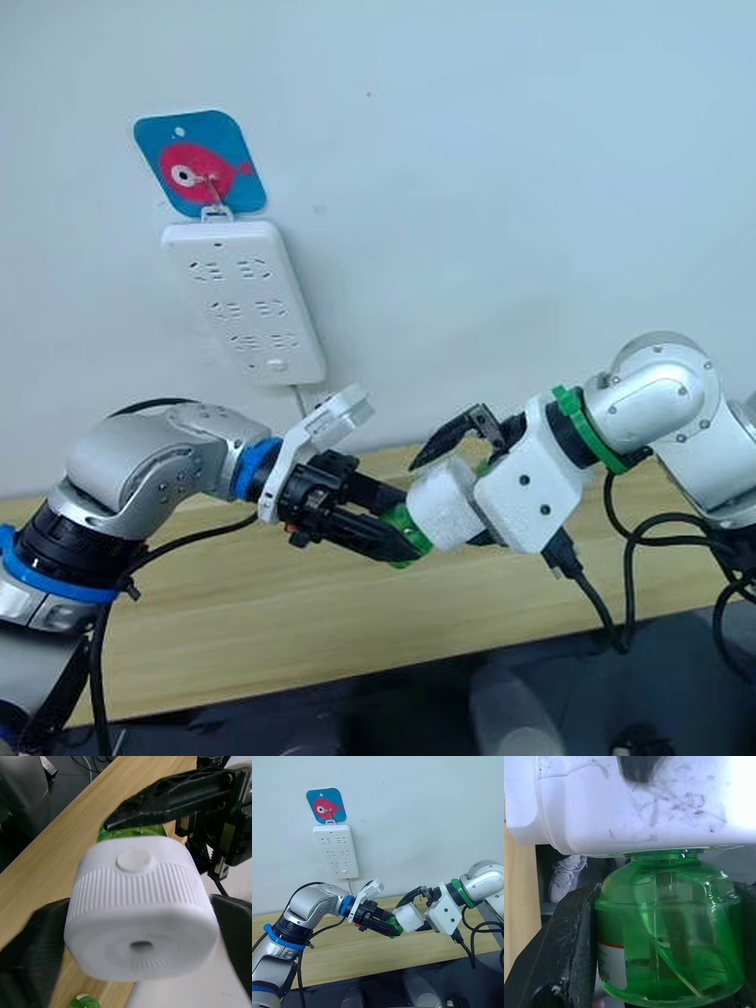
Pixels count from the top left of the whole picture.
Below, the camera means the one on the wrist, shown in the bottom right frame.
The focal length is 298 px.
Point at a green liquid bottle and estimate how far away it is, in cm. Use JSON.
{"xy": [666, 928], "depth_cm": 7.4}
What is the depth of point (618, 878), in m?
0.080
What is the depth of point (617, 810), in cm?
6.9
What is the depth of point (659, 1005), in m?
0.076
